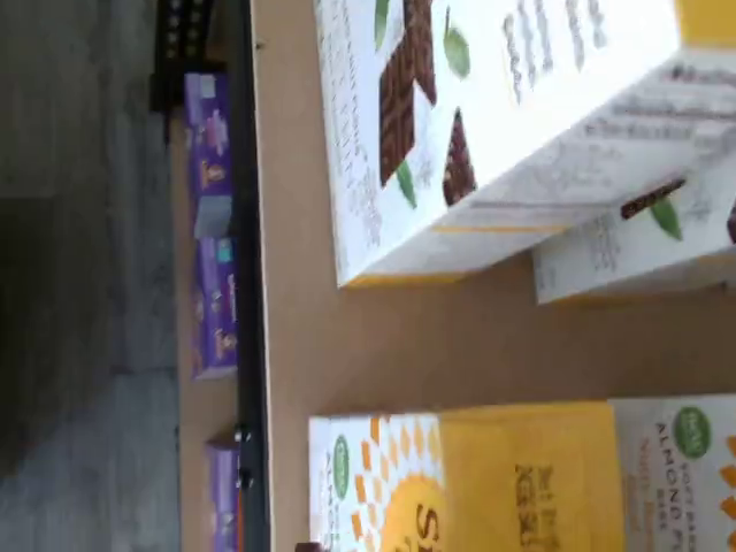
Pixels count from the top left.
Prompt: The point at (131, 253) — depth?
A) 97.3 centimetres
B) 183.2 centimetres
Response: A

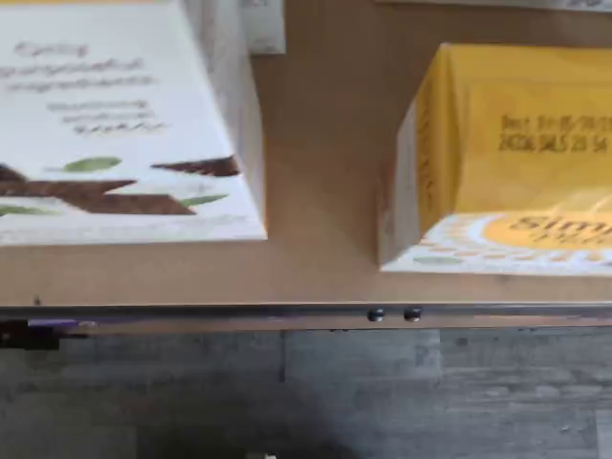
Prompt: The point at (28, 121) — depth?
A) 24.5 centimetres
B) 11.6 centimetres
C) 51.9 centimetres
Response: B

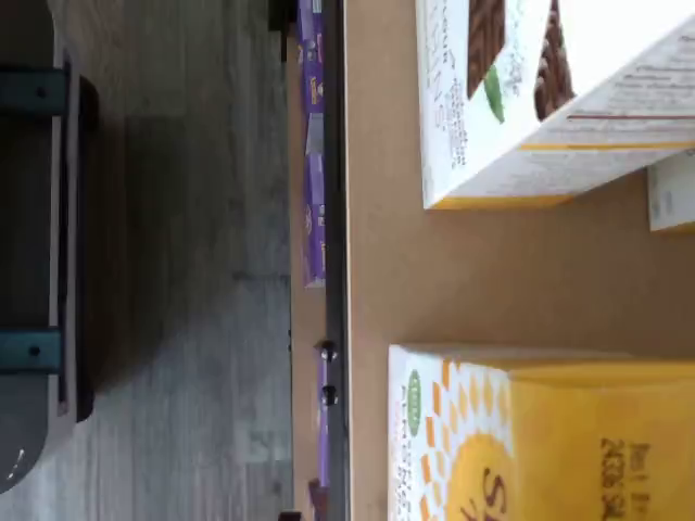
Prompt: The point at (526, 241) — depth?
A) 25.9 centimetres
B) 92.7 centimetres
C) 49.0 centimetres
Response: A

